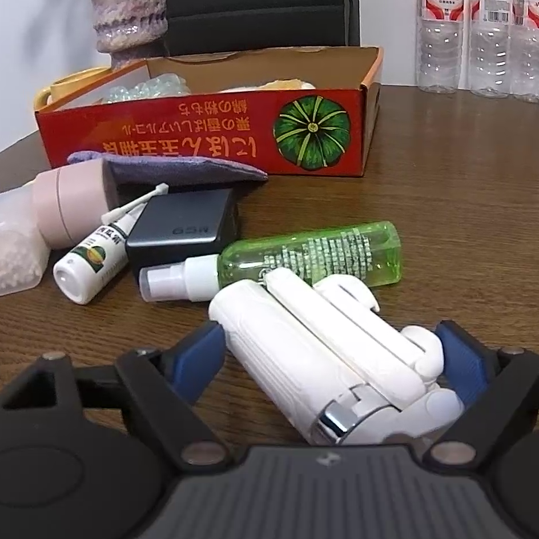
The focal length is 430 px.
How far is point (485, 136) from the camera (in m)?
0.405
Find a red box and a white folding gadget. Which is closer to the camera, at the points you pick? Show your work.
Red box: pixel (284, 131), depth ~ 31.3 cm
White folding gadget: pixel (350, 379), depth ~ 11.0 cm
Depths: 11.0 < 31.3
Answer: white folding gadget
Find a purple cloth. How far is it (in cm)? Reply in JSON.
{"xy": [141, 170], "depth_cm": 26.1}
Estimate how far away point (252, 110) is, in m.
0.306
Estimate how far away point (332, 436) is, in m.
0.099
